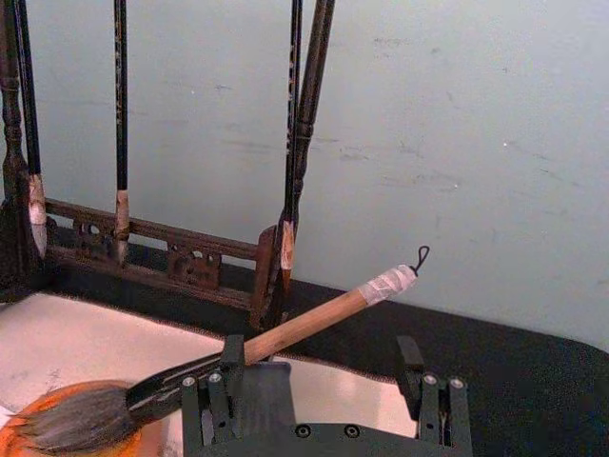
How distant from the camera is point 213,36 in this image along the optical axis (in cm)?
41.0

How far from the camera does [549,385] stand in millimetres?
353

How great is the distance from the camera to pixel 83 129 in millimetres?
480

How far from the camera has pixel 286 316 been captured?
0.400m

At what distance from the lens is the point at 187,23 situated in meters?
0.411

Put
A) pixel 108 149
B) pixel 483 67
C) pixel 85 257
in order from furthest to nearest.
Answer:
pixel 108 149 > pixel 483 67 > pixel 85 257

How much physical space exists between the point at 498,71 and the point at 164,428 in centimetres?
42.6

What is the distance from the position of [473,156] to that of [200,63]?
0.319 m

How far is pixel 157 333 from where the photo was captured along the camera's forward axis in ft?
1.131

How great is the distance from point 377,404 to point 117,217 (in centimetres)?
26.0

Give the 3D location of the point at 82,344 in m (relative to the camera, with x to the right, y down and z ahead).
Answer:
(-0.192, 0.101, 0.324)

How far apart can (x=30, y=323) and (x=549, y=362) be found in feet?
1.662

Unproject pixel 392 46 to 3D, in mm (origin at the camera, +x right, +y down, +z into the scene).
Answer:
(92, -185, 378)

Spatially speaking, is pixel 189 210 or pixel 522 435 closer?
pixel 522 435

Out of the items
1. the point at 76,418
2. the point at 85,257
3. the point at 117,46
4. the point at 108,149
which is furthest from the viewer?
the point at 108,149

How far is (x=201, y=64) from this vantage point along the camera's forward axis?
42.2 centimetres

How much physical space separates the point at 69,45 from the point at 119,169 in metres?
0.269

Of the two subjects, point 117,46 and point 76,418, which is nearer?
point 76,418

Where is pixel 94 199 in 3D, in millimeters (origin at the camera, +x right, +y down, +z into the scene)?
(-285, -40, 511)

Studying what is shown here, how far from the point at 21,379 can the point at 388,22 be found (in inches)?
17.80

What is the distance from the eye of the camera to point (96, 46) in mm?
439

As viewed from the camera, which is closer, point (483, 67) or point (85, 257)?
point (85, 257)

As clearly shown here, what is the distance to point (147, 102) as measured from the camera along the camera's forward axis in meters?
0.451
